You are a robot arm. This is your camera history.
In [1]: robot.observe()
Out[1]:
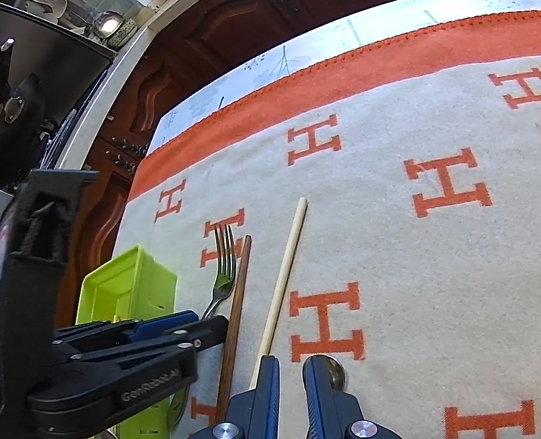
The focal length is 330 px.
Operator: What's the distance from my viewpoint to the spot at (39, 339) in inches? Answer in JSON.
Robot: {"result_in": 3.8}
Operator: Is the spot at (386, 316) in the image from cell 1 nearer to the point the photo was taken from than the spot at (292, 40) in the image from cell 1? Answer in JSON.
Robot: {"result": true}
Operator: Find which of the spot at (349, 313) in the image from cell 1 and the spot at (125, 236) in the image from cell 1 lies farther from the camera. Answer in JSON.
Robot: {"result": "spot at (125, 236) in the image from cell 1"}
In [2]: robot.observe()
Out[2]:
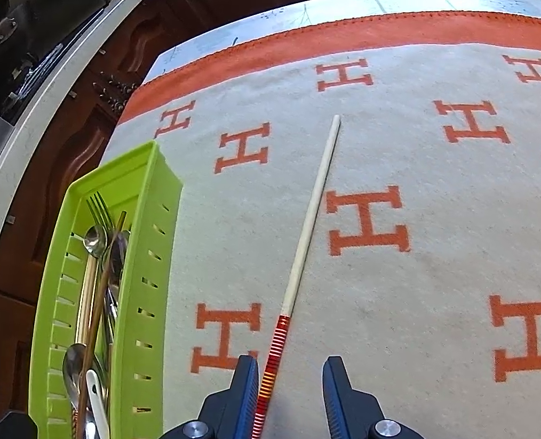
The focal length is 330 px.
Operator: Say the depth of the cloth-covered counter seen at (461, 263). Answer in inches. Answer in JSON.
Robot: {"result_in": 6.1}
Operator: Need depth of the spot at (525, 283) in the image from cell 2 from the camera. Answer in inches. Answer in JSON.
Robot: {"result_in": 5.3}
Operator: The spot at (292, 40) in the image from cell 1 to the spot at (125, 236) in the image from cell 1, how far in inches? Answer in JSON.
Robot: {"result_in": 13.1}
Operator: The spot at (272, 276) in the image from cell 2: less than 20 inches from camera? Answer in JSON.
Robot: {"result": true}
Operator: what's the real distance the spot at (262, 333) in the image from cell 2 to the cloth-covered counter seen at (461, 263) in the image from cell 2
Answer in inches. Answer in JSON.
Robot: {"result_in": 4.7}
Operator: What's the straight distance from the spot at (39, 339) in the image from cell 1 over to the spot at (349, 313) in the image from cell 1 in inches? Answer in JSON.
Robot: {"result_in": 6.2}
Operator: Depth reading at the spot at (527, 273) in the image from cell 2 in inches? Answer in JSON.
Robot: {"result_in": 5.4}
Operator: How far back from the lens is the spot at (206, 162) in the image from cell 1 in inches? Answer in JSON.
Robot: {"result_in": 13.5}
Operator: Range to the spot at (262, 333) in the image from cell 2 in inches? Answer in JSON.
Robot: {"result_in": 7.1}
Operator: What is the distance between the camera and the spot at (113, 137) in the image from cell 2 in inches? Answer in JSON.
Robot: {"result_in": 14.9}
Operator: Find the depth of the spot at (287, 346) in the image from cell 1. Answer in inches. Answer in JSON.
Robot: {"result_in": 7.4}
